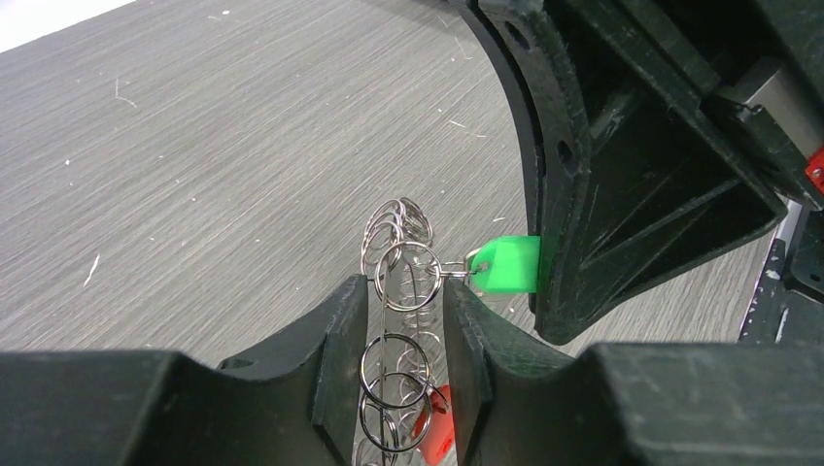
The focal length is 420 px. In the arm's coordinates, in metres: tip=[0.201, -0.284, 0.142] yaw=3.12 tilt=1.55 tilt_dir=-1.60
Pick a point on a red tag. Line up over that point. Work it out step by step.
Red tag: at (437, 437)
Where the gripper would land: (402, 396)
Gap right in the picture ≈ 0.020 m
Gap up in the picture ≈ -0.025 m
Picture right, in the arm's axes = (cos(yaw), sin(yaw)) = (cos(3.12), sin(3.12)) = (-1.000, 0.022)
Picture up, in the arm's axes = (-sin(yaw), cos(yaw)) = (-0.022, -1.000)
Move = gap right * picture right + gap up * picture up = 0.020 * (-1.000, 0.022) + (-0.025) * (-0.022, -1.000) = (-0.019, 0.025) m
New position = tip + move = (0.201, -0.284) + (-0.019, 0.025) = (0.182, -0.259) m
Distance to move = sqrt((-0.019)^2 + 0.025^2) = 0.031 m
Lined up before moving (within 0.02 m)? 0.031 >= 0.02, so no
